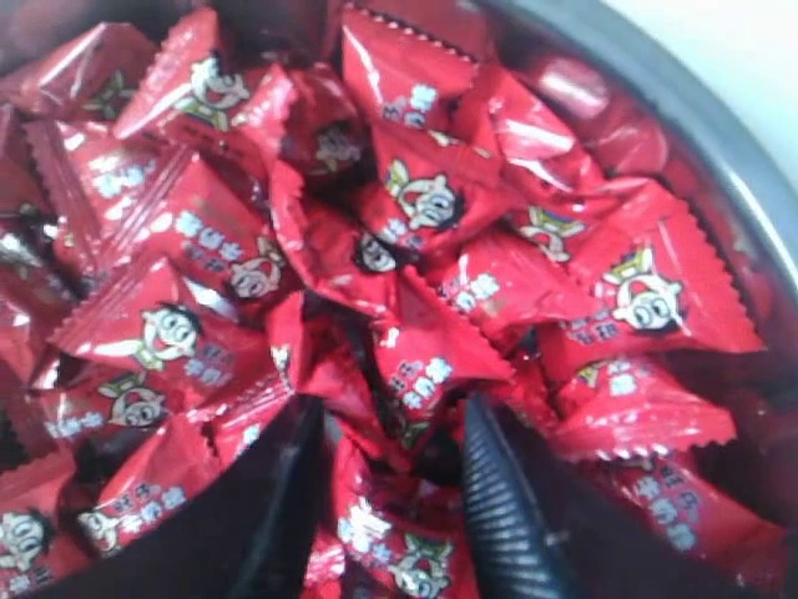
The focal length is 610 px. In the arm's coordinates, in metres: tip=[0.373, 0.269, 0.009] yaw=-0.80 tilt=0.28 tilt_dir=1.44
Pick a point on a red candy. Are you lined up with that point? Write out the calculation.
Red candy: at (172, 467)
Going straight down, the gripper lands at: (403, 415)
Error right in the picture ~ -0.053 m
Error up in the picture ~ -0.018 m
Picture right, in the arm's axes = (cos(yaw), sin(yaw)) = (cos(-0.80), sin(-0.80)) = (0.697, -0.717)
Picture up, in the arm's axes = (-sin(yaw), cos(yaw)) = (0.717, 0.697)
Move = error right * picture right + error up * picture up = -0.053 * (0.697, -0.717) + (-0.018) * (0.717, 0.697) = (-0.050, 0.025) m
Target = tip + move = (0.373, 0.269) + (-0.050, 0.025) = (0.323, 0.294) m
Distance to move = sqrt((-0.050)**2 + 0.025**2) = 0.056 m
Lined up (within 0.02 m)? 0.056 >= 0.02, so no
